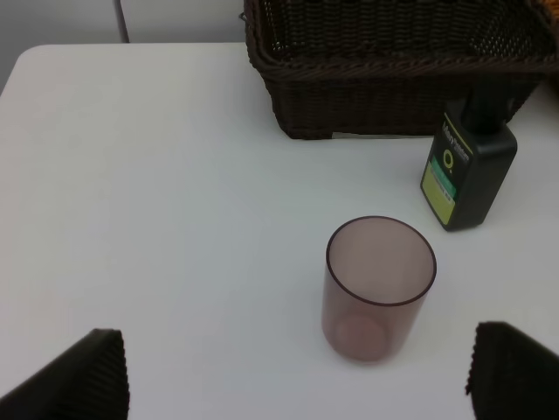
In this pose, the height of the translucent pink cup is 90 millimetres.
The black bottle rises 135 millimetres from the work surface.
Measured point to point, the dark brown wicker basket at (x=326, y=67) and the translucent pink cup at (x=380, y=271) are 180 millimetres apart.
